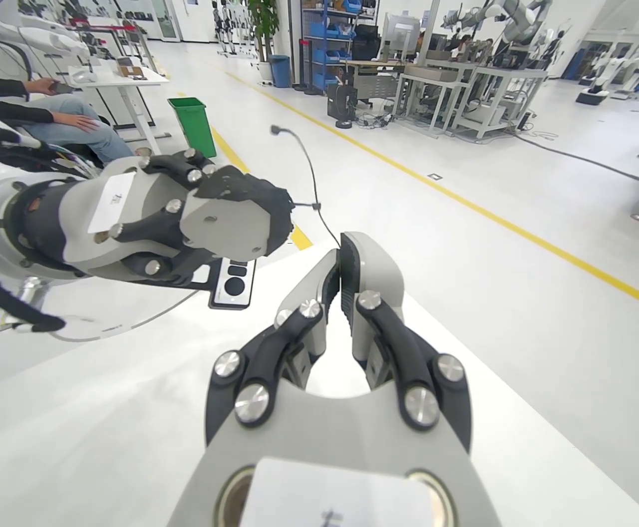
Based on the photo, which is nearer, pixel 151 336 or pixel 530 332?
pixel 151 336

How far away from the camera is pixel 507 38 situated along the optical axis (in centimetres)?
264.4

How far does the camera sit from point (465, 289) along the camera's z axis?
1296 mm

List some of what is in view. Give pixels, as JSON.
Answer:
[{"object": "single thin black zip tie", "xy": [314, 206]}]

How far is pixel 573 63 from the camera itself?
15.062 ft

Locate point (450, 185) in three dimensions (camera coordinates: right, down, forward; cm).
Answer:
(111.1, -60.1, 220.6)

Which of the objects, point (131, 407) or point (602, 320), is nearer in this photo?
point (131, 407)

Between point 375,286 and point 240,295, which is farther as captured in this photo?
point 240,295

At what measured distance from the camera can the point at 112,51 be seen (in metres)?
1.87

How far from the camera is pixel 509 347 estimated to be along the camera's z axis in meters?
1.06

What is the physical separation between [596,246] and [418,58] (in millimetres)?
3482

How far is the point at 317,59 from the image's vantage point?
13.839ft

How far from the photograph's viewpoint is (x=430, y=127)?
322.1 centimetres

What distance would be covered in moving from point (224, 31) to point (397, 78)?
173.68 inches

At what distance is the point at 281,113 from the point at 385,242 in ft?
10.19

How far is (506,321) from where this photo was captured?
1.17 meters

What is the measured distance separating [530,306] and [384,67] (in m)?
3.75

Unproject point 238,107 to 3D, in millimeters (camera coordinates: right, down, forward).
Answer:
(-1542, -2145, 3436)
